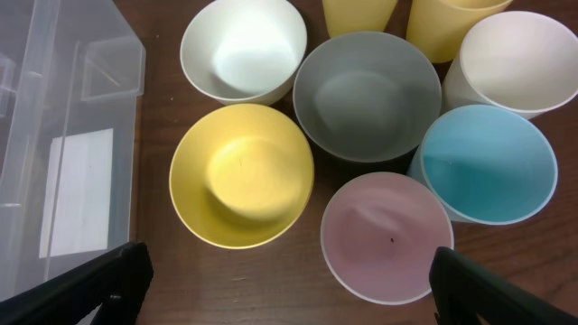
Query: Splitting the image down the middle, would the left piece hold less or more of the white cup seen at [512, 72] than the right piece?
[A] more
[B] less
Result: B
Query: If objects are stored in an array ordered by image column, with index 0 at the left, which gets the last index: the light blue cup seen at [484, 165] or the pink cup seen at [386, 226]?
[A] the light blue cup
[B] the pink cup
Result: A
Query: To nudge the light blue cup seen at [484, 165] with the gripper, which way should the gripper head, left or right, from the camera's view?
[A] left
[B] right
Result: B
